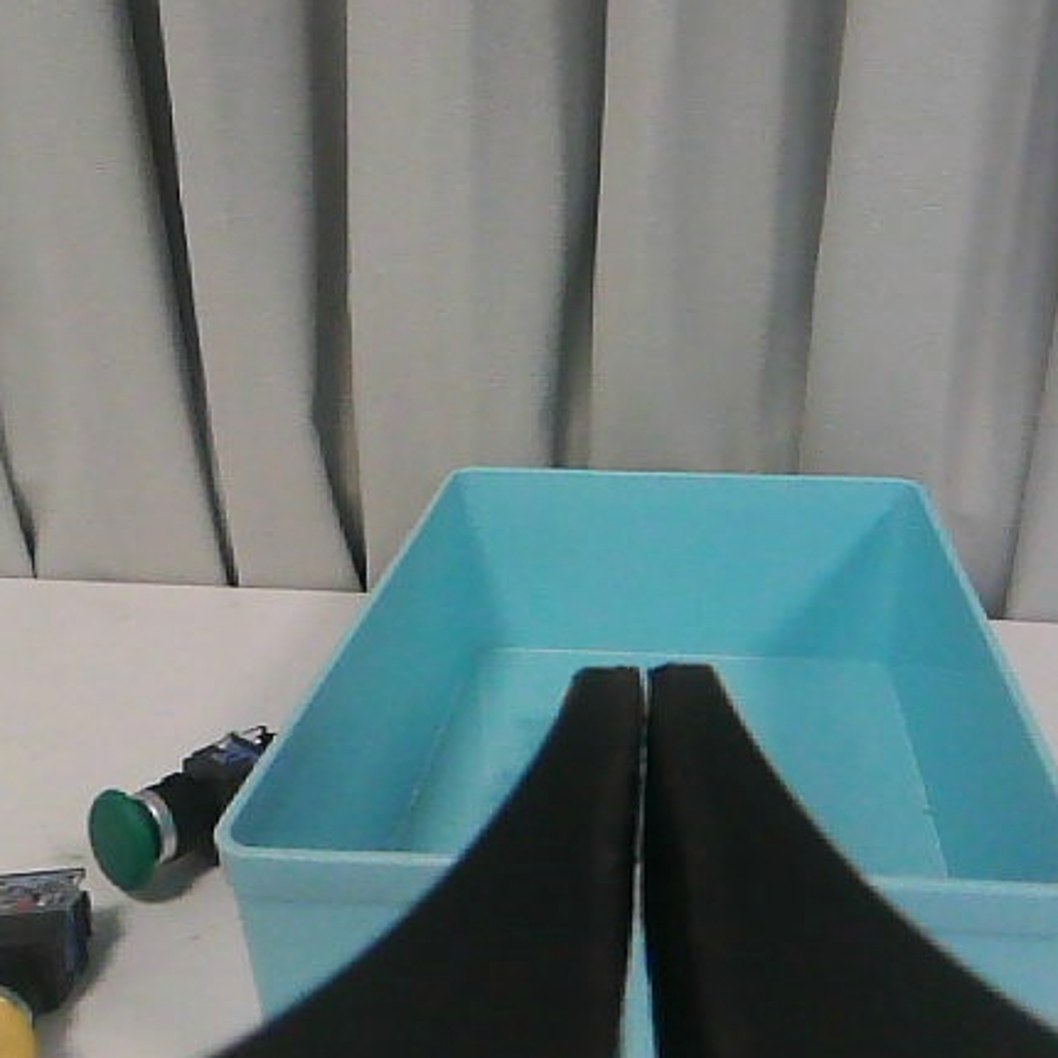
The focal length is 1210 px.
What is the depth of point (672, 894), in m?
0.086
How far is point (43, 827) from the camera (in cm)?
49.7
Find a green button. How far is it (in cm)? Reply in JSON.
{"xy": [124, 835], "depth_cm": 44.9}
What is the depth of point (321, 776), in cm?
40.2
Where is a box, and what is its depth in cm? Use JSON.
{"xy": [825, 594], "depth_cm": 61.4}
